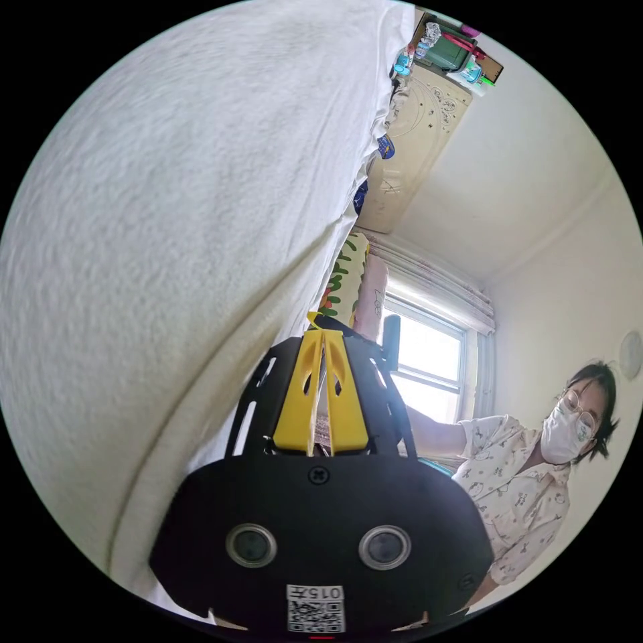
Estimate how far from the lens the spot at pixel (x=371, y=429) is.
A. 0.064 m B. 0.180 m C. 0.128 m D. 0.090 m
A. 0.064 m
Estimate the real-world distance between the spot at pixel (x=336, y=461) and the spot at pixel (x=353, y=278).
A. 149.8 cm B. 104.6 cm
B. 104.6 cm
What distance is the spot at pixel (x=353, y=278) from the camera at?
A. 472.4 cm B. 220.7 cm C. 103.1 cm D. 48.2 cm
C. 103.1 cm
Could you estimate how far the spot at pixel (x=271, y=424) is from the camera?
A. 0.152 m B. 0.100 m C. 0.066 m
C. 0.066 m
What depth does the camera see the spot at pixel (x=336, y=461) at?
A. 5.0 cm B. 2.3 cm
A. 5.0 cm
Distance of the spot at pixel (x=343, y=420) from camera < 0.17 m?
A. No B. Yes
B. Yes
